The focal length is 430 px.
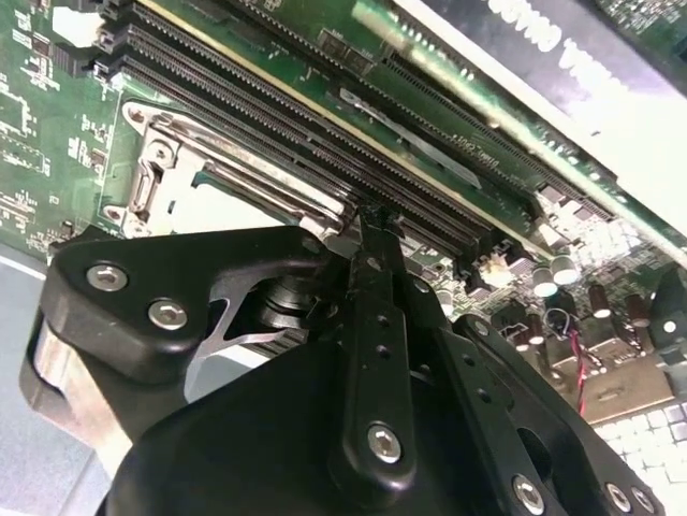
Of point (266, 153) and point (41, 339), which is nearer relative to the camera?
point (41, 339)

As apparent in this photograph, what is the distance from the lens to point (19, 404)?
0.182 meters

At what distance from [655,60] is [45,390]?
0.343 feet

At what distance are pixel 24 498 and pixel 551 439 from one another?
0.195 metres

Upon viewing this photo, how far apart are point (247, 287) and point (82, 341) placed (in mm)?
35

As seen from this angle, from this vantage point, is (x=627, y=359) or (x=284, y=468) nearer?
(x=284, y=468)

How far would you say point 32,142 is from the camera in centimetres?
16.1

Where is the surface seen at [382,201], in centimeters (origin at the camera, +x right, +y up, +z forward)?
(1.5, 2.0, 15.3)

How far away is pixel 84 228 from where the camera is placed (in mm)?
193

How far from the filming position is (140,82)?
0.136 meters

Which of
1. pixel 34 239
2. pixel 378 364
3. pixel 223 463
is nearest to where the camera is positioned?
pixel 223 463

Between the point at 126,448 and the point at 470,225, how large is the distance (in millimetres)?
126

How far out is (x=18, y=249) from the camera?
0.700ft

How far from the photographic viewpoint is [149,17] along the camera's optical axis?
11.7 centimetres

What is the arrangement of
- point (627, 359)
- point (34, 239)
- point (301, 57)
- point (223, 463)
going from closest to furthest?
point (223, 463) < point (301, 57) < point (627, 359) < point (34, 239)

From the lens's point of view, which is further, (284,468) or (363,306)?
(363,306)

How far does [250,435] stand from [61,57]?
0.114 meters

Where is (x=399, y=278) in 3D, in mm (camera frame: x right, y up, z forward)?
(17, -7, 123)

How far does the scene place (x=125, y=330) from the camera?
0.064 metres

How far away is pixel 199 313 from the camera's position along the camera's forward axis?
74 mm

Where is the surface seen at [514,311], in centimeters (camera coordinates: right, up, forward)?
(7.4, -2.3, 18.1)

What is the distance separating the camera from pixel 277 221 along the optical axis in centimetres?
15.9

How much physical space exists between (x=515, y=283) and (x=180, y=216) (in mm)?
137
